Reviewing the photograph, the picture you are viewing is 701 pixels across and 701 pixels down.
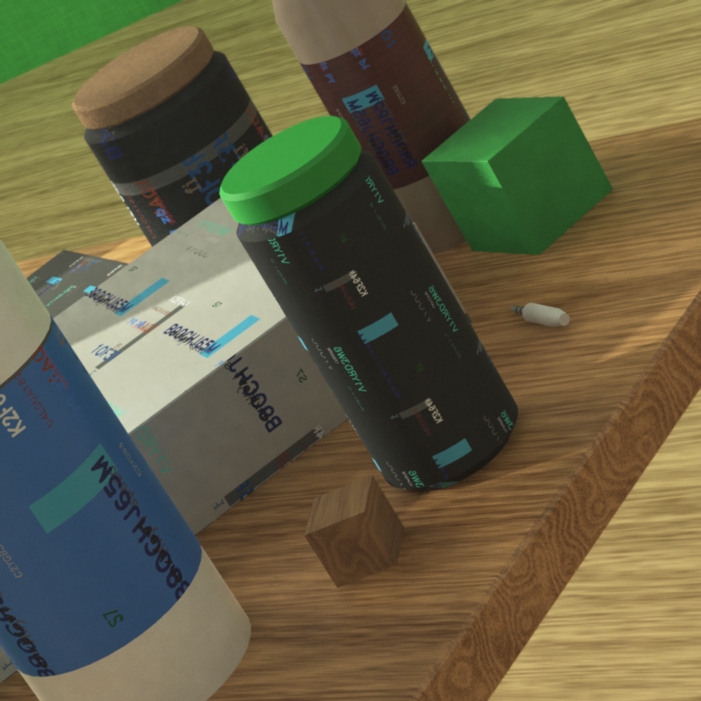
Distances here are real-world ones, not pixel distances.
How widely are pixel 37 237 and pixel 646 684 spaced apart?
2.195 m

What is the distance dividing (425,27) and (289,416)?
2.955m

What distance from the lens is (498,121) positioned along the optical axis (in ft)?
3.853

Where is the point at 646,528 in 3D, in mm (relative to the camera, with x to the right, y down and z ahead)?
(281, 169, 2324)

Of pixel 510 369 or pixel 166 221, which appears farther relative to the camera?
pixel 166 221

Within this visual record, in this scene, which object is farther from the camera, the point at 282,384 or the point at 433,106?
the point at 433,106

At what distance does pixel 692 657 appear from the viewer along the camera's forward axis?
210.6cm

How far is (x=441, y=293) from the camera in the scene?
0.986 meters

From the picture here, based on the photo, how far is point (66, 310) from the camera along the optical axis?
4.095ft

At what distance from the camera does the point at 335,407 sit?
3.632ft

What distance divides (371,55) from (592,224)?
13.5 cm

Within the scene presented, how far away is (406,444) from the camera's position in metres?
0.994

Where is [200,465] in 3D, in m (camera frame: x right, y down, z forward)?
(-0.066, 0.051, 1.084)

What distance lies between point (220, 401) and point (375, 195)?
161 mm

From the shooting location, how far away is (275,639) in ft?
3.188

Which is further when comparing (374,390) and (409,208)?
(409,208)

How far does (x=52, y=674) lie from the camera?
95.0cm
